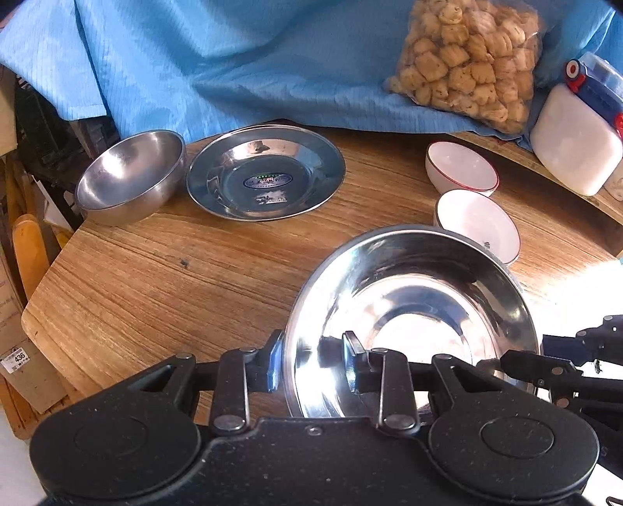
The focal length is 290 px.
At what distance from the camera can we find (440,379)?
0.08 m

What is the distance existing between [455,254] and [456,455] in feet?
0.46

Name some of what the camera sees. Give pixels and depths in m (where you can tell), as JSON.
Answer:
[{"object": "small steel bowl", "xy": [130, 177], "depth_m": 0.248}, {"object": "round wooden table", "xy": [194, 272], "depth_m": 0.220}, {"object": "blue cloth", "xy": [241, 58], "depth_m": 0.293}, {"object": "large shiny steel plate", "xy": [412, 311], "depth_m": 0.172}, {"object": "blue lid", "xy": [593, 82]}]

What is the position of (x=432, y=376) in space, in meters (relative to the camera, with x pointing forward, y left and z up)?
(0.085, -0.038, -0.036)

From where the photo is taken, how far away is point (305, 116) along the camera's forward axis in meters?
0.31

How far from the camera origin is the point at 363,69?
289mm

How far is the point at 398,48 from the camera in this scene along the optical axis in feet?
0.87

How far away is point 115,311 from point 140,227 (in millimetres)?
90

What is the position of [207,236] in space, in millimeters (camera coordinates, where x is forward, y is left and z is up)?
(241, 94, 27)

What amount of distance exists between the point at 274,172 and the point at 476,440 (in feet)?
0.94

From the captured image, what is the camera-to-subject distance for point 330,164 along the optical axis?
10.83 inches

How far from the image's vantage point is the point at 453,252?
0.16 meters

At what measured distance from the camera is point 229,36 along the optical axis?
10.24 inches

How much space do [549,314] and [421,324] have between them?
0.16 metres

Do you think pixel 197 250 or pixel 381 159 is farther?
pixel 381 159

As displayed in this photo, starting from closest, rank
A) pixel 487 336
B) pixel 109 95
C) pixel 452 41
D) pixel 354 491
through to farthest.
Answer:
pixel 354 491 → pixel 487 336 → pixel 452 41 → pixel 109 95

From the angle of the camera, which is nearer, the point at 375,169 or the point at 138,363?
the point at 138,363

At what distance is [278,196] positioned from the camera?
0.27 meters
